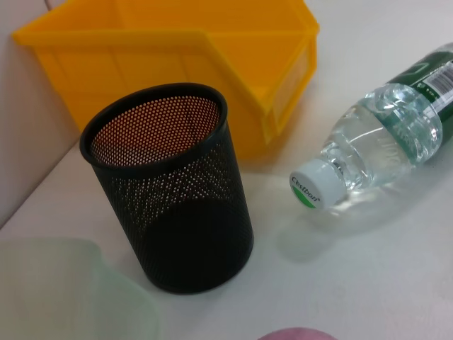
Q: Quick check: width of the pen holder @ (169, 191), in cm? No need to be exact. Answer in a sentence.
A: Side to side, the width of the pen holder @ (169, 191) is about 7cm.
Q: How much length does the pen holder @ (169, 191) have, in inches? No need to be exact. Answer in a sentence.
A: The overall length of the pen holder @ (169, 191) works out to 5in.
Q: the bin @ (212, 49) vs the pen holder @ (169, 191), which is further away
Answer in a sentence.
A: Looking at the bin @ (212, 49) and the pen holder @ (169, 191), the one further back is the bin.
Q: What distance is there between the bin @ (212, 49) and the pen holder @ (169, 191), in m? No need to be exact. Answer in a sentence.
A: A string stretched from the bin @ (212, 49) to the pen holder @ (169, 191) would measure 0.11m.
